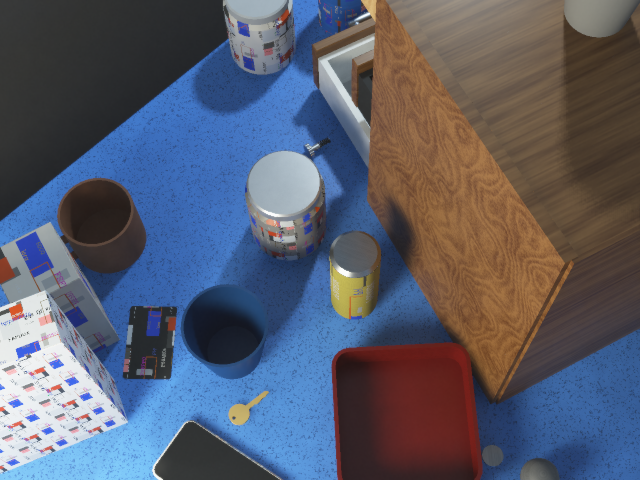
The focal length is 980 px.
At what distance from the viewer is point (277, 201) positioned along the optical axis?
41.27 inches

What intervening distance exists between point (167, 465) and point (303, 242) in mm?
284

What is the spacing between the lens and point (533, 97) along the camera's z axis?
769 millimetres

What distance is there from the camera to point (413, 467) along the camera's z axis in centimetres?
104.2

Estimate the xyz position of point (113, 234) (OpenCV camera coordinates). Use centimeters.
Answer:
(-24.4, -0.7, 116.2)

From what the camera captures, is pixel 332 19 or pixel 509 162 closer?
pixel 509 162

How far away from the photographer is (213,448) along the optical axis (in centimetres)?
105.0

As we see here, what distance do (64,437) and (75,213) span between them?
10.31 inches

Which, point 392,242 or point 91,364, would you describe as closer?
point 91,364

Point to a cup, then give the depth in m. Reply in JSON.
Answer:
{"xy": [226, 330], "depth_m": 1.109}

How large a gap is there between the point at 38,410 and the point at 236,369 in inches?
8.06

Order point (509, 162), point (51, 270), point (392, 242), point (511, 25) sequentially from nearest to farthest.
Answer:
point (509, 162) → point (511, 25) → point (51, 270) → point (392, 242)

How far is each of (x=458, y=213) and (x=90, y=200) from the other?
47.3cm

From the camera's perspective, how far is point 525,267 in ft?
2.585

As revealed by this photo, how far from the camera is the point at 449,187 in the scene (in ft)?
2.864

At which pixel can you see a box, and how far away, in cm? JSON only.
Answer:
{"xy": [60, 278], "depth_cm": 94.2}

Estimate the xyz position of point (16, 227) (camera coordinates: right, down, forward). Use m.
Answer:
(-0.363, -0.015, 1.173)

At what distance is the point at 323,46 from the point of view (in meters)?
1.157

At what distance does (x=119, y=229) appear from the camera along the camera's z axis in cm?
116.4
